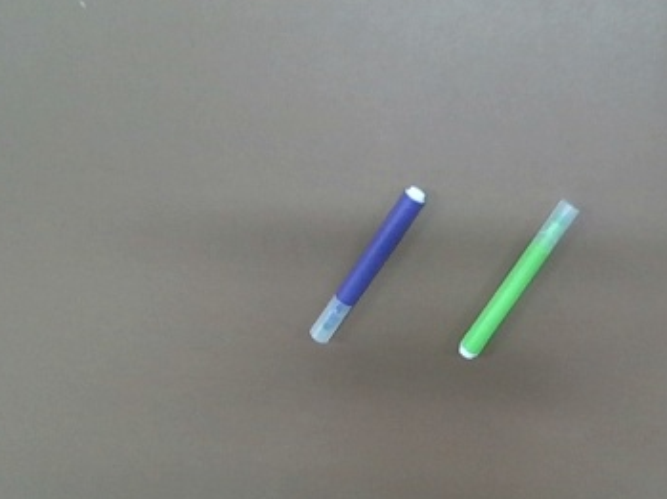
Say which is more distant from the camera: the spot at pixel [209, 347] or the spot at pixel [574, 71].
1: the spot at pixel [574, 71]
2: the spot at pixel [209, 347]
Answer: 2: the spot at pixel [209, 347]
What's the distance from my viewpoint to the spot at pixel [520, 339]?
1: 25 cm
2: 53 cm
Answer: 2: 53 cm
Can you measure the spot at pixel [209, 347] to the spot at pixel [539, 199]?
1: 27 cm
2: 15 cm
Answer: 1: 27 cm
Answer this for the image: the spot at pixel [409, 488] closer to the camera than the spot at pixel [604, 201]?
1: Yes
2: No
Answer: 2: No
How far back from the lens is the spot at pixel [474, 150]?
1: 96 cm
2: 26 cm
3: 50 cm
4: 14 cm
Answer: 3: 50 cm
